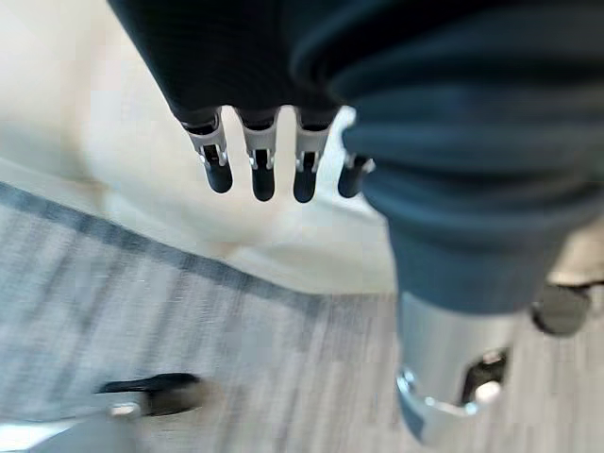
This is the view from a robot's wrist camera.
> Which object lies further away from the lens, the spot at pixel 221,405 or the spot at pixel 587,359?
spot at pixel 587,359
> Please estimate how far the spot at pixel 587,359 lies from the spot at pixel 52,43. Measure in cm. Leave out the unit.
151.5
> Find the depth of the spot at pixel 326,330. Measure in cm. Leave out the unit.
66.0
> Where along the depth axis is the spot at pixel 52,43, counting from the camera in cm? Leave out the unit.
19.7
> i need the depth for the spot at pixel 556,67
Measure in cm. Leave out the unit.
4.1
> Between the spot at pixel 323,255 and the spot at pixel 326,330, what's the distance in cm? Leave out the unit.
35.2
